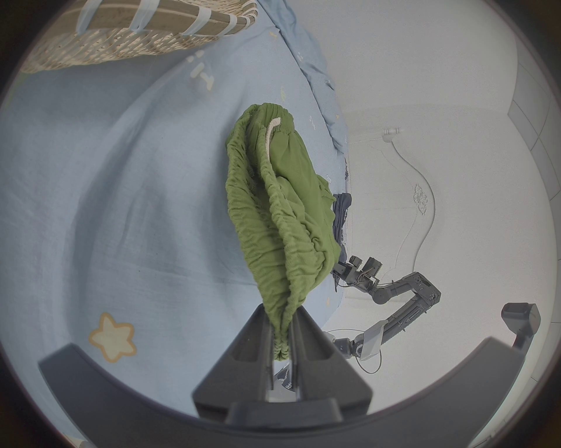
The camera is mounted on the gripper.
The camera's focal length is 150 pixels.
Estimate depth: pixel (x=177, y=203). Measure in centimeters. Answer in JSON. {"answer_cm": 10.6}
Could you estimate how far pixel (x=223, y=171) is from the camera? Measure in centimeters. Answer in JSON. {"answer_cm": 14.7}
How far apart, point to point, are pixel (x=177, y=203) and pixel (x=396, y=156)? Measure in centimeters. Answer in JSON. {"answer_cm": 143.7}
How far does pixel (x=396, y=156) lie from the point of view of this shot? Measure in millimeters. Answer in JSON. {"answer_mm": 970}
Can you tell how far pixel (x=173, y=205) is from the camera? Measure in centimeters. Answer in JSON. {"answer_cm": 10.2}
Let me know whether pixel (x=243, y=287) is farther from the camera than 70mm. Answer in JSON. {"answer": true}
